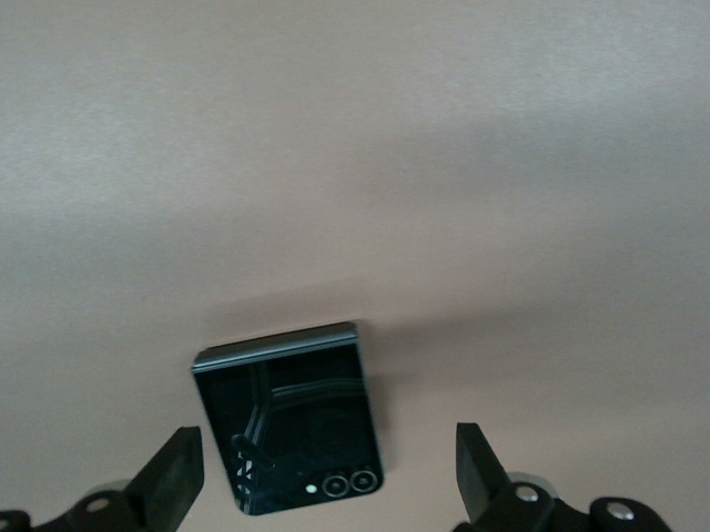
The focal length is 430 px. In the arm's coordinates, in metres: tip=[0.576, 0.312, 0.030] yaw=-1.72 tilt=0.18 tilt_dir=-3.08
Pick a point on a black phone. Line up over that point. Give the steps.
Black phone: pixel (284, 396)
Going straight down, the gripper lands at: (332, 401)
Offset right in the image ~ -0.020 m
Offset up in the image ~ 0.004 m
Image right, in the arm's axes = (cos(yaw), sin(yaw)) = (cos(-1.72), sin(-1.72)) = (-0.149, -0.989)
Image up, in the arm's axes = (-sin(yaw), cos(yaw)) = (0.989, -0.149)
Move = offset right * image right + offset up * image up = -0.020 * (-0.149, -0.989) + 0.004 * (0.989, -0.149) = (0.007, 0.019) m
Goal = tip + move = (0.576, 0.312) + (0.007, 0.019) = (0.583, 0.331) m
Distance to move = sqrt(0.007**2 + 0.019**2) = 0.02025 m
Lined up before the move (within 0.02 m)? 0.02025 >= 0.02, so no
